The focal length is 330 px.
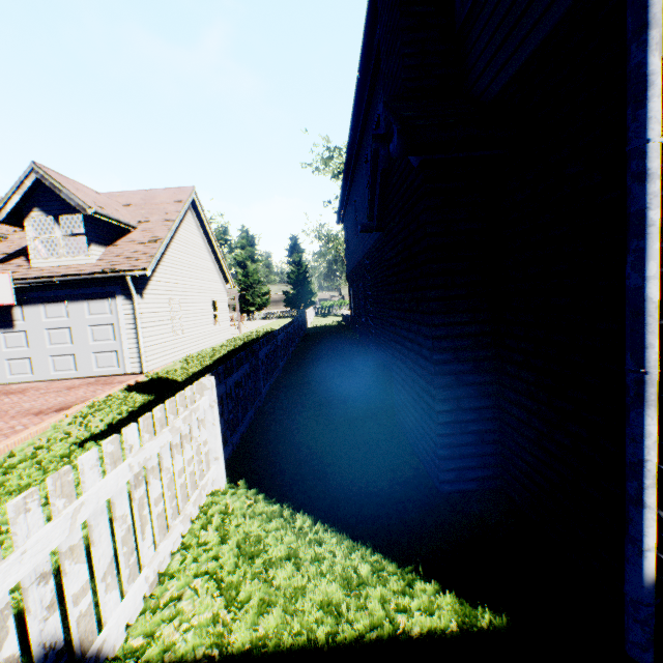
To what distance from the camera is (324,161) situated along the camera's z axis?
3547cm

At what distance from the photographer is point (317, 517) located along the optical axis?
10.2ft

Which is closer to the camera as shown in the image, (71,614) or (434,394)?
(71,614)

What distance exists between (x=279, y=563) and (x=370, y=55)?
27.7 feet

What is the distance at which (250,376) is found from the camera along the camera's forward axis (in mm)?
5973

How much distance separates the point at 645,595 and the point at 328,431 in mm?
3704

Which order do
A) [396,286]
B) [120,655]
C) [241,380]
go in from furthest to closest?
[241,380]
[396,286]
[120,655]

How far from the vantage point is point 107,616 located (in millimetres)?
1937

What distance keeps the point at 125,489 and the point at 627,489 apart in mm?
2903

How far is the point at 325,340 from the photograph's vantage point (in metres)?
15.7

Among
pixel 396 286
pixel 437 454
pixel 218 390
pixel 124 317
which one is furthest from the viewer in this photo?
pixel 124 317

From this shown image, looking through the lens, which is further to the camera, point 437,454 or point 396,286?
point 396,286

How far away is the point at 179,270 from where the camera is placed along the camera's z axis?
14.6 meters

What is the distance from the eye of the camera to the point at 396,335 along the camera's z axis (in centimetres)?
465

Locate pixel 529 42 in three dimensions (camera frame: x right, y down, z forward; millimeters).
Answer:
(1378, -2004, 2303)

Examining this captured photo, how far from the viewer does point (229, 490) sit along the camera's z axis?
12.1 feet

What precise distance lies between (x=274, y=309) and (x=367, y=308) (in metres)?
59.4

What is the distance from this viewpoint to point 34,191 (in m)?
11.0

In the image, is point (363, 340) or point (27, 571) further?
point (363, 340)

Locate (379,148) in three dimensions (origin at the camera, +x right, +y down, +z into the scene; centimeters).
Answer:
(62, -235, 426)

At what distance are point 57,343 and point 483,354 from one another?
44.7 feet

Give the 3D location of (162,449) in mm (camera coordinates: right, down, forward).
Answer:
(-1380, 958, 2701)

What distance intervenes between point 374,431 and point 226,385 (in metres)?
2.21
